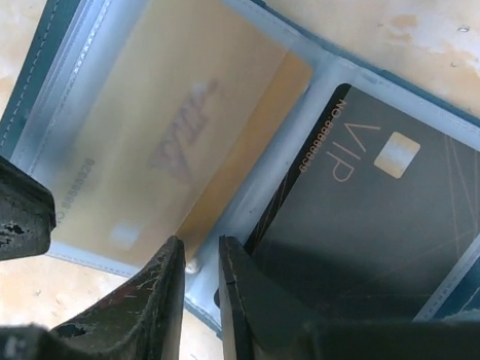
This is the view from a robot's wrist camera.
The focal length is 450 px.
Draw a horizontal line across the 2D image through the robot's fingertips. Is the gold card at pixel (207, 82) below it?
No
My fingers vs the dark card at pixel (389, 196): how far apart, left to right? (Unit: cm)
Right: 5.5 centimetres
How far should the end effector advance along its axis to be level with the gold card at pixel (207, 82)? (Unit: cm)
About 2.3 centimetres
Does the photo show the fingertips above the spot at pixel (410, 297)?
Yes
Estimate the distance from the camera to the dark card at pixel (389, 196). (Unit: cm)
About 13.1 centimetres
